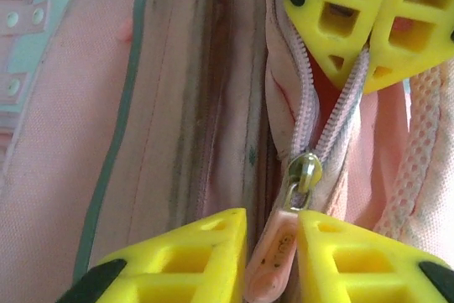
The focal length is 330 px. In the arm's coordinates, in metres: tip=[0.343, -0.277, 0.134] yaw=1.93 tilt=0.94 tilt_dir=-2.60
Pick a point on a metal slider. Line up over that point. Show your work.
Metal slider: pixel (304, 173)
Where the gripper would land: (273, 227)
Offset right in the image ≈ 0.010 m
Offset up in the image ≈ 0.015 m
Image right, in the arm's axes = (cos(yaw), sin(yaw)) = (cos(1.93), sin(1.93)) = (-0.352, 0.936)
Image up, in the arm's axes = (-sin(yaw), cos(yaw)) = (-0.936, -0.352)
Move = offset right * image right + offset up * image up = 0.010 * (-0.352, 0.936) + 0.015 * (-0.936, -0.352) = (-0.018, 0.004) m
Target = tip + move = (0.343, -0.277) + (-0.018, 0.004) = (0.325, -0.273) m
Distance to move = sqrt((-0.018)^2 + 0.004^2) = 0.018 m
Lined up before the move (within 0.02 m)? 0.018 < 0.02, so yes
